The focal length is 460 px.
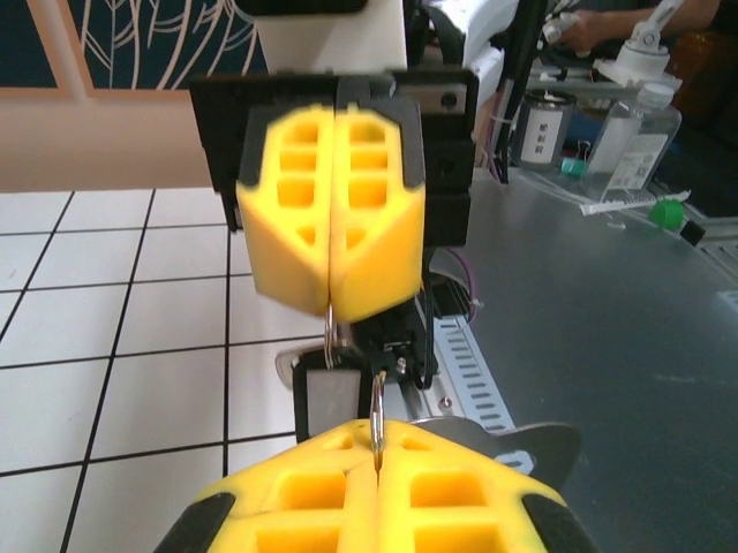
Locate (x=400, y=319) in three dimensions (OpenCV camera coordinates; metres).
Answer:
(0.034, 0.041, 0.456)

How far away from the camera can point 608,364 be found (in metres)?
0.449

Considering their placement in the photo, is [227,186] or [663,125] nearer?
[227,186]

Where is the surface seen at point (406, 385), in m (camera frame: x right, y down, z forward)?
(0.036, 0.096, 0.411)

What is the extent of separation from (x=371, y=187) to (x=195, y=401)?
12.70 inches

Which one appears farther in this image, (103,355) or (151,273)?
(151,273)

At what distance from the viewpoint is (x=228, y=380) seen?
0.398 m

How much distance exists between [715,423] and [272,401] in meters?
0.395

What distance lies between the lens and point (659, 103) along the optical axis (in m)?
0.611

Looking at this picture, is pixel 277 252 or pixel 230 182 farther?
pixel 230 182

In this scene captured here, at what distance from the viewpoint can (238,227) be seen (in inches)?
7.61

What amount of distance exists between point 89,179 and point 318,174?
26.10 inches

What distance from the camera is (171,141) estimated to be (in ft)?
2.111

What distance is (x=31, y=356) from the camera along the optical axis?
15.73 inches

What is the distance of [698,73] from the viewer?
10.356 ft

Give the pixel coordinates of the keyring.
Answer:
(376, 421)

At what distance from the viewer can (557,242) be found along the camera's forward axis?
603 mm

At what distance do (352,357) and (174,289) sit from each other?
16.08 inches
